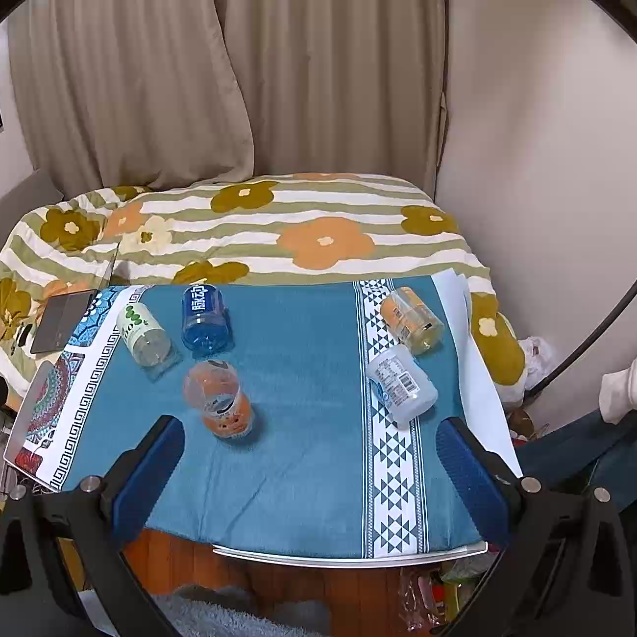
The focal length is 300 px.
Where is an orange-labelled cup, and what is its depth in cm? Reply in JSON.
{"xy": [220, 400], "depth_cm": 27.9}
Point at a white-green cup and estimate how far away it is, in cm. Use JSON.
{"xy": [145, 333], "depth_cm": 36.0}
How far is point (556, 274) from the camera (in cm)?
59.8
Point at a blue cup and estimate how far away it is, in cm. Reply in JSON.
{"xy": [205, 319], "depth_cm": 37.0}
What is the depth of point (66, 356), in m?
0.405
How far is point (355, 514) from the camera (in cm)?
26.6
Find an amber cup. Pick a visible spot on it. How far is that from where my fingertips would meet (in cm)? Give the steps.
Where the fingertips would meet: at (310, 416), depth ≈ 12.9 cm
Amber cup: at (412, 319), depth ≈ 36.8 cm
Ahead = object depth − fingertip depth = 36.8 − 12.9 = 23.9 cm
Right of the fingertips ≈ 13.3 cm
Down from the fingertips ≈ -5.4 cm
Distance = √(ahead² + right² + down²) = √(23.9² + 13.3² + (-5.4)²) = 27.9 cm
